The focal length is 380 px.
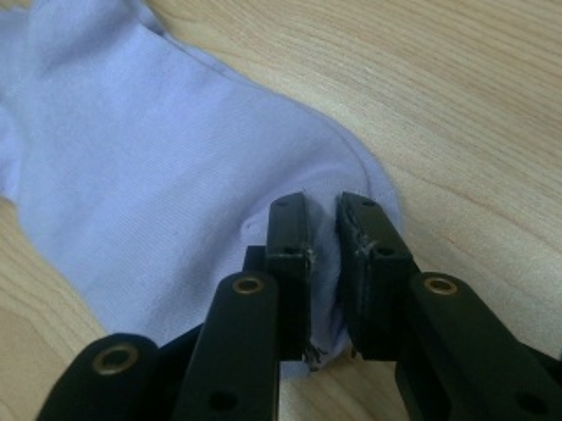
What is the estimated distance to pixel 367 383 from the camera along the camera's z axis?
0.334 feet

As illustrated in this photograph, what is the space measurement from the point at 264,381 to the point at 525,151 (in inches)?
4.10

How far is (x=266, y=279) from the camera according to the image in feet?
0.237

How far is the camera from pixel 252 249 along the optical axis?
8.5 cm

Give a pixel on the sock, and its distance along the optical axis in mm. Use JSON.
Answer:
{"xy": [130, 165], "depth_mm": 120}

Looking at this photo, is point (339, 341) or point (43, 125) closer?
point (339, 341)

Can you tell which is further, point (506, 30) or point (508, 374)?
point (506, 30)

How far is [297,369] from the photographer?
92mm

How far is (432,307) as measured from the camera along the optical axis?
64mm

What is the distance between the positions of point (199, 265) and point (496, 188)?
0.286ft

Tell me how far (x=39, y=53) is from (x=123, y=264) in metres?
0.089

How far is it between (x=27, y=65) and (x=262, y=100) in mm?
94

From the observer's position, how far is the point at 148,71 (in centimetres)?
13.1

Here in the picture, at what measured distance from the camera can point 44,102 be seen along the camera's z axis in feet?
0.437

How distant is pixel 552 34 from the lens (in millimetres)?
120

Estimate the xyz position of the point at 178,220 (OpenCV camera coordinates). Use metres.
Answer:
(-0.028, 0.003, 0.105)

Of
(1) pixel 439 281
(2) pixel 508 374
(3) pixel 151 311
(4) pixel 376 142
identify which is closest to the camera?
(2) pixel 508 374

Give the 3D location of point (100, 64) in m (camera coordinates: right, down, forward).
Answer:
(-0.065, -0.053, 0.137)
